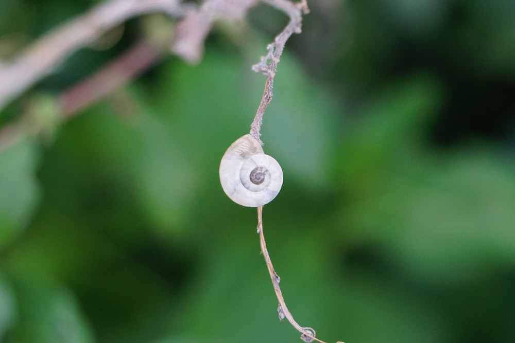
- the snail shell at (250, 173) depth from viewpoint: 13.6 cm
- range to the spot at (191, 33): 18.1 cm
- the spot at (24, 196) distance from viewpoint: 19.7 cm
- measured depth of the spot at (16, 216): 19.8 cm
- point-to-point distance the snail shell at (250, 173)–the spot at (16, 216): 8.6 cm
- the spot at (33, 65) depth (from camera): 20.2 cm
